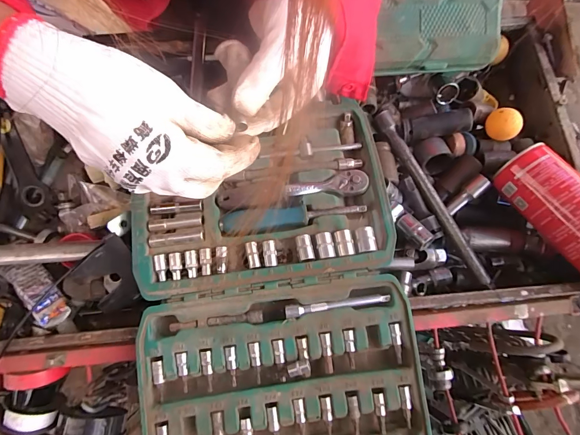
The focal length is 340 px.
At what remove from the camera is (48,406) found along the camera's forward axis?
344 millimetres

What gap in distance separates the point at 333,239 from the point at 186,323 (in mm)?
158

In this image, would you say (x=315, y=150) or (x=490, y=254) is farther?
(x=490, y=254)

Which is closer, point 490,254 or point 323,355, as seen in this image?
point 323,355

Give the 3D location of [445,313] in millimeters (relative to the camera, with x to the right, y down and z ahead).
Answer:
(164, 101, 357)

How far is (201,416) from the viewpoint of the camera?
30.1 centimetres

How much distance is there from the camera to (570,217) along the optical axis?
0.330m

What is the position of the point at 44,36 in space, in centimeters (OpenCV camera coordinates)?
(-13.8, -10.1, 19.1)

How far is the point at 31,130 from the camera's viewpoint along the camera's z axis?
39.1cm

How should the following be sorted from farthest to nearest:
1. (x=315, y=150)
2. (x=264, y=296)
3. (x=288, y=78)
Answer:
(x=315, y=150) → (x=264, y=296) → (x=288, y=78)

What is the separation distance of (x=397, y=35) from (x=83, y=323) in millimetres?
482

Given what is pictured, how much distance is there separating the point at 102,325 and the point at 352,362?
276mm

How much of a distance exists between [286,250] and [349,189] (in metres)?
0.091

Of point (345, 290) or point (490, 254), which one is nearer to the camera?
point (345, 290)

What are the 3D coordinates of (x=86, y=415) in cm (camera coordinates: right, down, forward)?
(-19.8, 19.3, 33.3)

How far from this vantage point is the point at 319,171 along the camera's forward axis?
1.175 feet

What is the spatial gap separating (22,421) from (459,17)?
62.2 cm

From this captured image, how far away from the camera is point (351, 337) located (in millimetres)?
315

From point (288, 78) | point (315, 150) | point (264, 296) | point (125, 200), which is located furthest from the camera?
point (125, 200)

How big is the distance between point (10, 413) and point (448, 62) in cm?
58.6

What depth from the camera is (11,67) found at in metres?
0.191

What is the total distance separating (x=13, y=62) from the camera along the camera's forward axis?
0.189 m

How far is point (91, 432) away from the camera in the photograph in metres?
0.331
